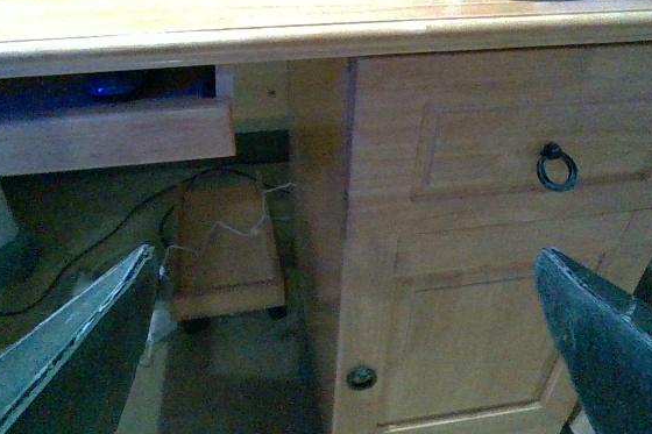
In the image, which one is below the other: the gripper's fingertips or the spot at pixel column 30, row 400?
the spot at pixel column 30, row 400
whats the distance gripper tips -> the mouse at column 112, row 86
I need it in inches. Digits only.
12.4
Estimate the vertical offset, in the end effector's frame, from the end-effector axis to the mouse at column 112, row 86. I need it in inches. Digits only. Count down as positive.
2.4
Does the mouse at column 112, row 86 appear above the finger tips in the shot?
yes
